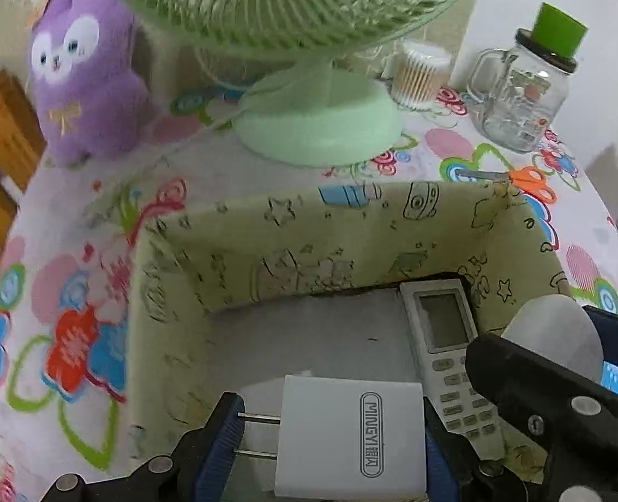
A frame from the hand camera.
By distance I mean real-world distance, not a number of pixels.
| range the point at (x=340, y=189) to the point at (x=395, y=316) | 10 cm. |
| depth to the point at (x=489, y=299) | 18 cm. |
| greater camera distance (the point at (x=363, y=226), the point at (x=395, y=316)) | The point at (x=395, y=316). |
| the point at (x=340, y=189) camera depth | 15 cm. |
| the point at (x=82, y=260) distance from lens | 24 cm. |
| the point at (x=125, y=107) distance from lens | 28 cm. |
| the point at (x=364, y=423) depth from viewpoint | 9 cm. |
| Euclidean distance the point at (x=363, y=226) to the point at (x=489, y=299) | 10 cm. |
